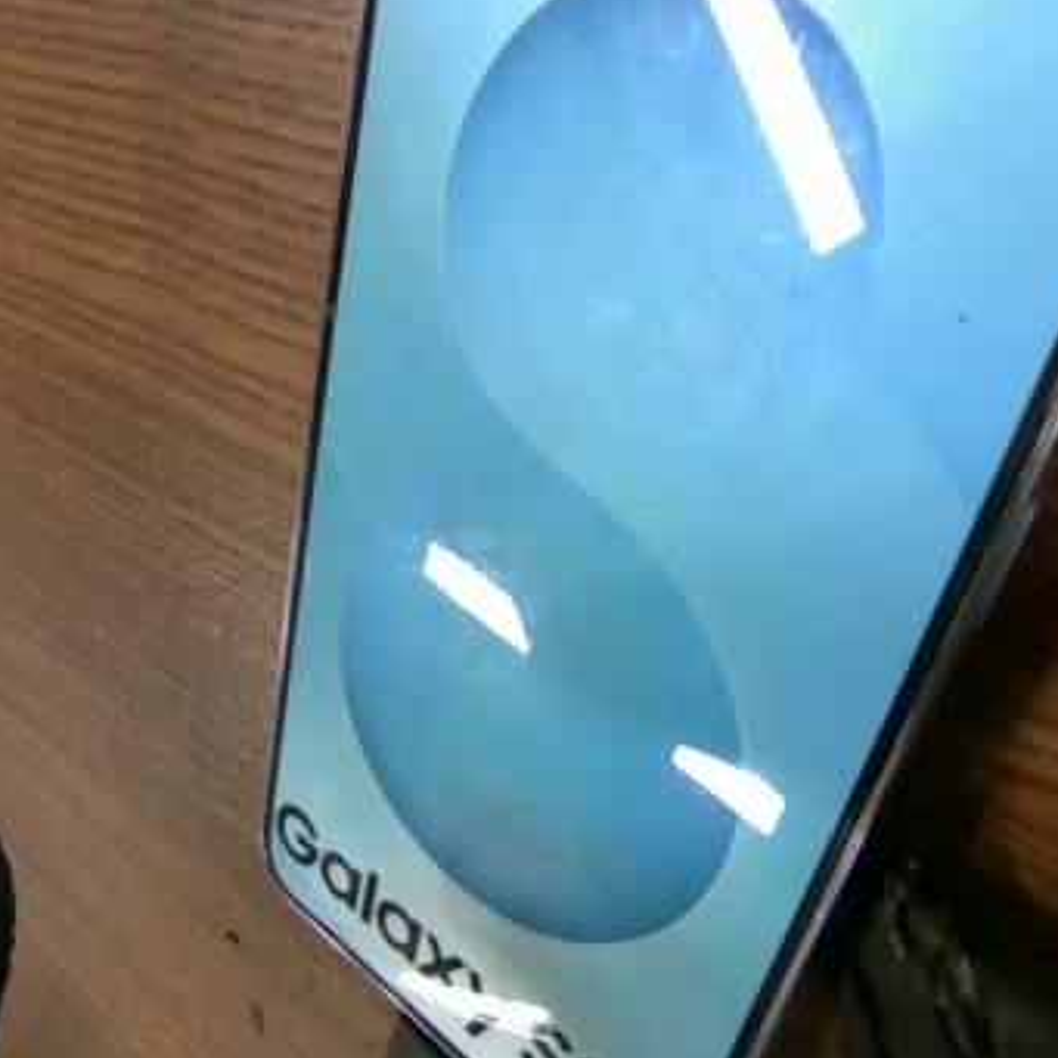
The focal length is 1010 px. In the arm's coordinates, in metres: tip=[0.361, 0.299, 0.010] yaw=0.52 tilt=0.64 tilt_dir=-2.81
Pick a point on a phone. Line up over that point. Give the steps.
Phone: pixel (758, 212)
Spot straight below the gripper: (503, 832)
Error right in the picture ≈ 0.021 m
Error up in the picture ≈ 0.062 m
Picture right, in the arm's axes = (cos(yaw), sin(yaw)) = (cos(0.52), sin(0.52)) = (0.868, 0.497)
Picture up, in the arm's axes = (-sin(yaw), cos(yaw)) = (-0.497, 0.868)
Move = error right × picture right + error up × picture up = 0.021 × (0.868, 0.497) + 0.062 × (-0.497, 0.868) = (-0.013, 0.064) m
Goal = tip + move = (0.361, 0.299) + (-0.013, 0.064) = (0.348, 0.363) m
Length of the move = √((-0.013)² + 0.064²) = 0.065 m
Lined up before the move (within 0.02 m)? 0.065 ≥ 0.02, so no
